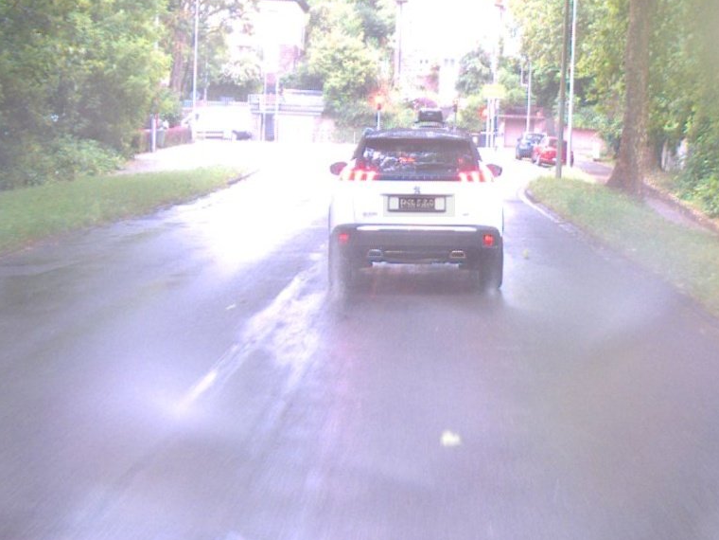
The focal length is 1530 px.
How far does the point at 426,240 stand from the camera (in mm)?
14407

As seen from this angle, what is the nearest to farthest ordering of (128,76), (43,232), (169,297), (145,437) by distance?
(145,437)
(169,297)
(43,232)
(128,76)

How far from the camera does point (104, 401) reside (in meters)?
8.91

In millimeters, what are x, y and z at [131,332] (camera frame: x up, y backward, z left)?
(-426, -11586, 1671)

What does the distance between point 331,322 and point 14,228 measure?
24.1 ft

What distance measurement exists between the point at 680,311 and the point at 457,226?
90.8 inches

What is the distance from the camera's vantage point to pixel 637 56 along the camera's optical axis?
36.9 meters

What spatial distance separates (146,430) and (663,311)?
6.69 m

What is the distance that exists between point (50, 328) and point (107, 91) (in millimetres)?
41595

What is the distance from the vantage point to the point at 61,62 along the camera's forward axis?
4342 centimetres

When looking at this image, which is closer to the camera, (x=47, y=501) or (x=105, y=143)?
(x=47, y=501)

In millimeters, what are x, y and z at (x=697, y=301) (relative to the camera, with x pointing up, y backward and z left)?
(-292, -14359, -3204)

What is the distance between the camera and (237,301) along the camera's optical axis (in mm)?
13492

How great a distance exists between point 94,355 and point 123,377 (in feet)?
2.42

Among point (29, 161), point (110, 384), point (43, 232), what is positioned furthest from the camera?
point (29, 161)

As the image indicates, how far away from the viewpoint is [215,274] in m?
14.5

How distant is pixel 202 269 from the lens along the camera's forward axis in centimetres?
1452

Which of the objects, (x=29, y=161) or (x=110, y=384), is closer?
(x=110, y=384)

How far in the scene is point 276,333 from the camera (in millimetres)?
11815

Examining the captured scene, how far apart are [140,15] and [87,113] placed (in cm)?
420

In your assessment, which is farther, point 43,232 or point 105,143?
point 105,143

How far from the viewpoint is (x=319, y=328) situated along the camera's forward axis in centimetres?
1213

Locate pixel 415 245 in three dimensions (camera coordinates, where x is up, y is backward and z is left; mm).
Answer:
(217, -14487, -536)
